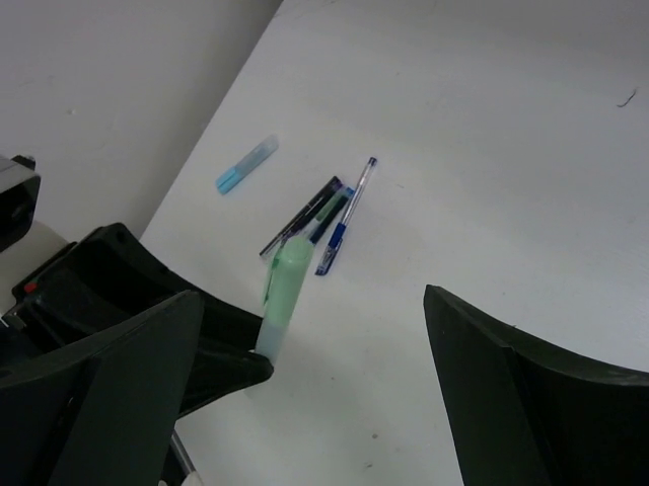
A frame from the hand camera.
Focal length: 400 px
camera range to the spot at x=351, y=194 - 46 centimeters
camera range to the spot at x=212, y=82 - 71 centimeters
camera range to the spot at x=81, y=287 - 20 centimeters
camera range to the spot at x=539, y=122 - 36 centimeters
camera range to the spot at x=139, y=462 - 10 centimeters
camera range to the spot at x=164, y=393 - 11 centimeters
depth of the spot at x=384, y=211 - 43 centimeters
